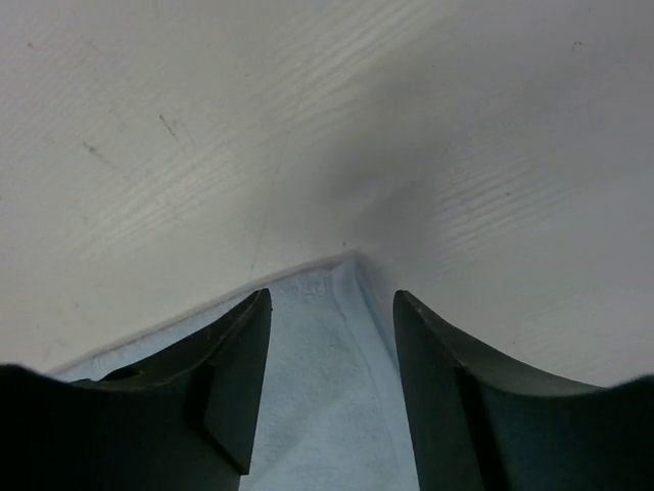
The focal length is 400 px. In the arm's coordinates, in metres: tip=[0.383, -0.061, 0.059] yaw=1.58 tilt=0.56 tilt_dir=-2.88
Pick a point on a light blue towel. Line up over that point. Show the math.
Light blue towel: pixel (332, 429)
Spot straight below the gripper: (347, 256)
Error right in the image ≈ -0.009 m
Error up in the image ≈ -0.112 m
Image right, in the arm's axes = (cos(yaw), sin(yaw)) = (cos(1.58), sin(1.58)) = (-0.009, 1.000)
Image up, in the arm's axes = (-sin(yaw), cos(yaw)) = (-1.000, -0.009)
Move = error right × image right + error up × image up = -0.009 × (-0.009, 1.000) + (-0.112) × (-1.000, -0.009) = (0.112, -0.008) m
Goal = tip + move = (0.383, -0.061) + (0.112, -0.008) = (0.495, -0.069) m
Distance to move = √(0.112² + (-0.008)²) = 0.112 m
Lined up to begin with (within 0.02 m)? 0.112 ≥ 0.02, so no
